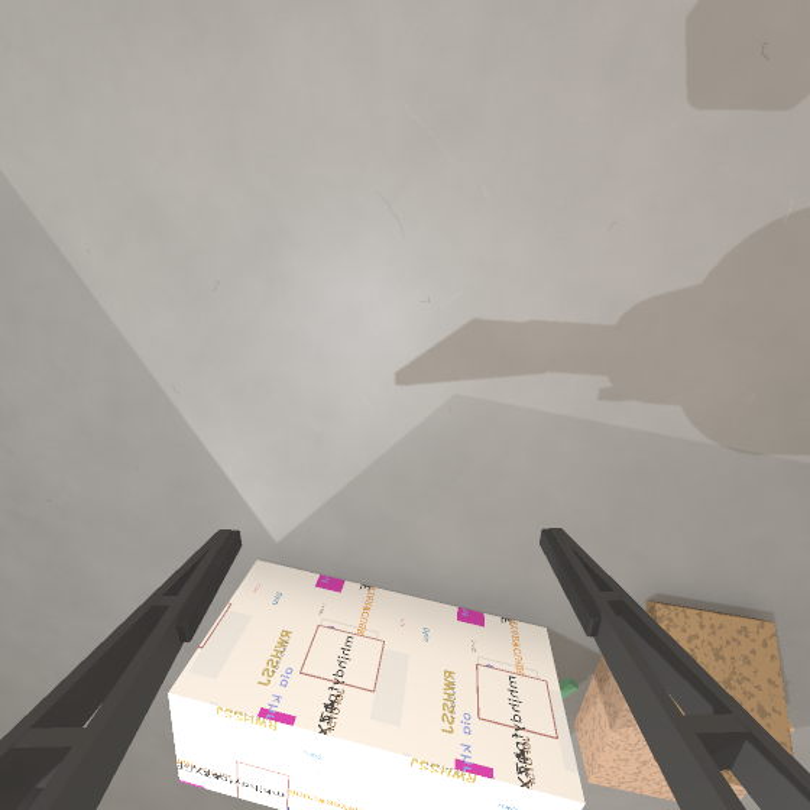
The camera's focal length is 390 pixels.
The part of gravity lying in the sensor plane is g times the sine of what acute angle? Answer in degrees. 23 degrees
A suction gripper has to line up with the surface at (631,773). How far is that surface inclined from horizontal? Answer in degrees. 0 degrees
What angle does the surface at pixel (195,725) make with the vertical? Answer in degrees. 90 degrees
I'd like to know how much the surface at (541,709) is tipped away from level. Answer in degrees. 90 degrees
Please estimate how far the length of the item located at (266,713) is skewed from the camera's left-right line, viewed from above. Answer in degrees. 9 degrees
